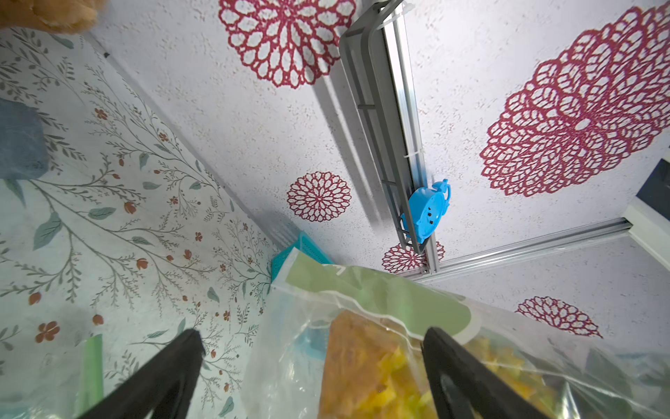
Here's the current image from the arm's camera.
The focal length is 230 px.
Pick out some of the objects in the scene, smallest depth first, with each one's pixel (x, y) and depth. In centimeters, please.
metal rail: [374, 54], 34.3 cm
blue teapot-shaped holder: [427, 206], 50.1 cm
metal rail: [538, 247], 70.7 cm

